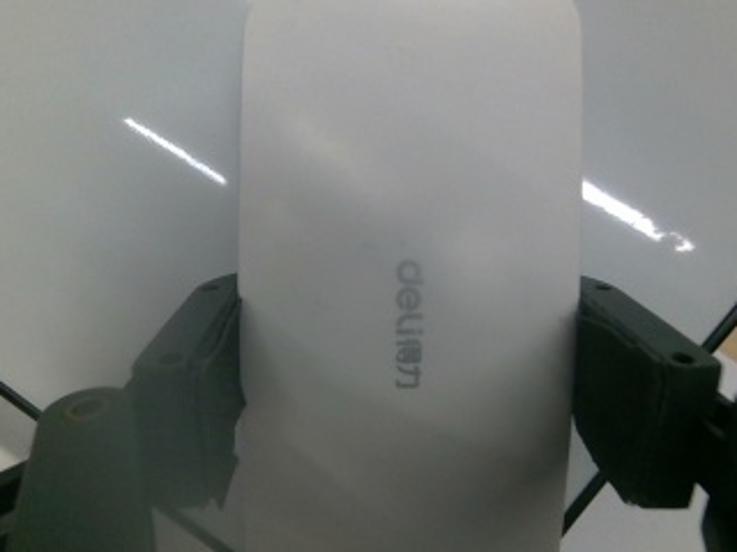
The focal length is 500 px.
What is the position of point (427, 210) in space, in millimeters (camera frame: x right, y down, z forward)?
(10, -11, 86)

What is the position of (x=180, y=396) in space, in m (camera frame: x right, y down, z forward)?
(-0.026, 0.017, 0.068)

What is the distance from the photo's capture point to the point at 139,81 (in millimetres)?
116

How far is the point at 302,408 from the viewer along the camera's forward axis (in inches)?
3.43

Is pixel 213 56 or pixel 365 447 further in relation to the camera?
pixel 213 56

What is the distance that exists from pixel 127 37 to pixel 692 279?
0.462ft

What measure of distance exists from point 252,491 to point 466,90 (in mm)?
80

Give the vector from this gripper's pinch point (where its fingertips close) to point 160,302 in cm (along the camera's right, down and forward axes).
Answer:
(-5.6, 0.0, 0.6)

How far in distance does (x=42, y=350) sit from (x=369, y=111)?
0.331ft

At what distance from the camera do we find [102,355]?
12.1 centimetres

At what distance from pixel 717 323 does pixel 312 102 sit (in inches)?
3.95

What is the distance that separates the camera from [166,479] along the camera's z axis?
70 mm

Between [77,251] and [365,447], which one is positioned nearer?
[365,447]

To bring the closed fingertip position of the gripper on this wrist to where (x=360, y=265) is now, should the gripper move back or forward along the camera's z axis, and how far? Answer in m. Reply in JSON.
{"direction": "back", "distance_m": 0.027}

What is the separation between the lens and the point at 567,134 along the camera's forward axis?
0.284 feet

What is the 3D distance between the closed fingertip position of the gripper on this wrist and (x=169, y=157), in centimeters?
6.3

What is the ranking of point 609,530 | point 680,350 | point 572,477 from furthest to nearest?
point 609,530
point 572,477
point 680,350

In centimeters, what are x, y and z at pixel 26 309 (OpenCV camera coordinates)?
(-8.5, 0.8, 12.1)

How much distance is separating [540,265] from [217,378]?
56mm

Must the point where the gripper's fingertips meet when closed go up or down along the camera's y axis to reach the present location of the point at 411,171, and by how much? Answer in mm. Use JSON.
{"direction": "up", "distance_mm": 24}

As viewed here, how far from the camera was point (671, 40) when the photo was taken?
110 mm

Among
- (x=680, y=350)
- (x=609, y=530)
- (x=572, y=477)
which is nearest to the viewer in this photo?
(x=680, y=350)

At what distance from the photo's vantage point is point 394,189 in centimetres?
8.6

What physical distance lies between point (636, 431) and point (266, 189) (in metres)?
0.07

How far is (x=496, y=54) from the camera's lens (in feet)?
0.28

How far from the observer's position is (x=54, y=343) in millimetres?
122

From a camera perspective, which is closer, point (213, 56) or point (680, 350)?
point (680, 350)
